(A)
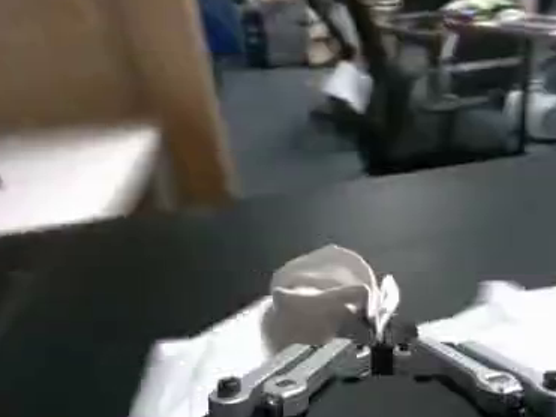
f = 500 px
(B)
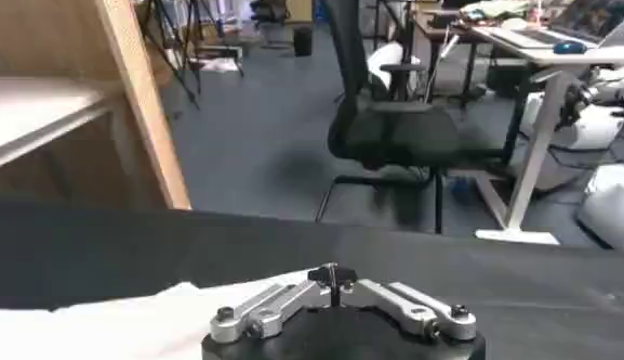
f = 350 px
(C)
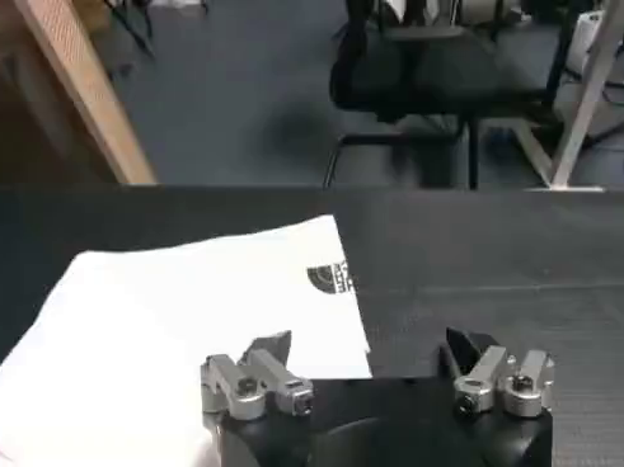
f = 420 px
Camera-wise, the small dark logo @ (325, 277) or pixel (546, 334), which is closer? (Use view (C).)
Pixel (546, 334)
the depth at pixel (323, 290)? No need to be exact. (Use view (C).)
26 cm
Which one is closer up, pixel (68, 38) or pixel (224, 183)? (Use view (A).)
Pixel (224, 183)
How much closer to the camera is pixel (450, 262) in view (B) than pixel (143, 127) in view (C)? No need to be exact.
193 cm
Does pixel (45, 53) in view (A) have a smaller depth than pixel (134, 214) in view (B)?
No
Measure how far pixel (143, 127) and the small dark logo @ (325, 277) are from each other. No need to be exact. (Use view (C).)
229 cm
